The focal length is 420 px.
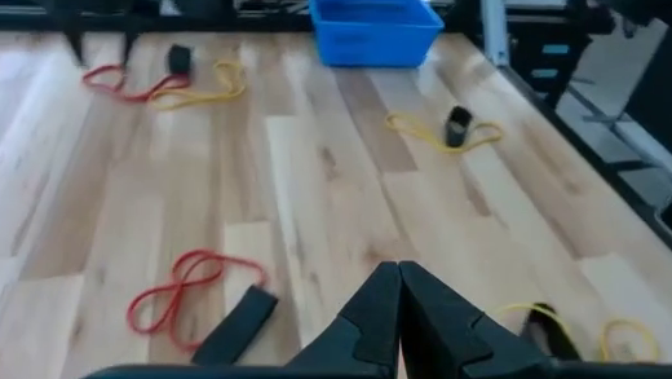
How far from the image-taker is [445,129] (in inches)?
17.13

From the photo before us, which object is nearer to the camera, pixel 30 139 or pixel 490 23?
pixel 30 139

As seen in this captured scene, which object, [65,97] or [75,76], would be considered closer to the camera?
[65,97]

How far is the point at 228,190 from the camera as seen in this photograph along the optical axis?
0.350 m

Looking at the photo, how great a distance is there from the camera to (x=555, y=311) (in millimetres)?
282

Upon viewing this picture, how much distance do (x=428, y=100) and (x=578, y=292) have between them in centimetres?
26.9

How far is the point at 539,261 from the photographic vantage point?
1.030 feet

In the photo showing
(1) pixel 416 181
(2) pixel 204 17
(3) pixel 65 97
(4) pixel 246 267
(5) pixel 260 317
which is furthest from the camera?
(2) pixel 204 17

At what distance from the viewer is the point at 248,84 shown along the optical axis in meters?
0.477

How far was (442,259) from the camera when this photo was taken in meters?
0.310

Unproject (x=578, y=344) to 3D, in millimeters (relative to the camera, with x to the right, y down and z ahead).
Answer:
(161, 103, 263)

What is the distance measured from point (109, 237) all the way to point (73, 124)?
0.153 metres

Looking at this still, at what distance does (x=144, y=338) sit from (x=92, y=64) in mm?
358

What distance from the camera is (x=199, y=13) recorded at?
55.2cm

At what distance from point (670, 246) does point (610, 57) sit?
2644 millimetres

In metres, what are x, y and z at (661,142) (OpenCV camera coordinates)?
(1.516, -0.219, 1.852)

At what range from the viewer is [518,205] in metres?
0.361

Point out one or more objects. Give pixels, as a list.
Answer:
- black band (234, 325)
- red band (180, 290)
